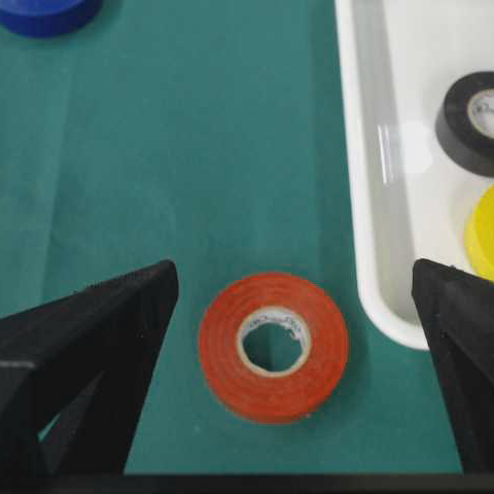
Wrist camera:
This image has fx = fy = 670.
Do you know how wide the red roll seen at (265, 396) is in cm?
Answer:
About 7 centimeters.
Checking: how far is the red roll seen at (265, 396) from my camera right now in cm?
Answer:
About 31 centimeters.
